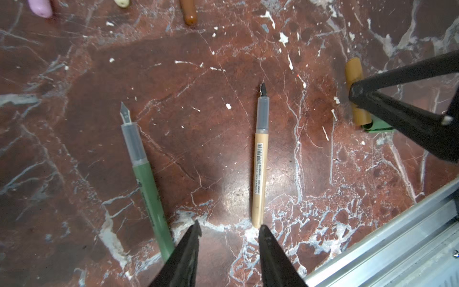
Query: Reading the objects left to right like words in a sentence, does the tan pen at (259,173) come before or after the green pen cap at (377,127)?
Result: Before
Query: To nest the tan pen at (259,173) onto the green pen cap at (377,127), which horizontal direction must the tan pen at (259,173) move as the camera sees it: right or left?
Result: Right
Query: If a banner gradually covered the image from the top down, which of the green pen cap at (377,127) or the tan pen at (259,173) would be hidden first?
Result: The green pen cap
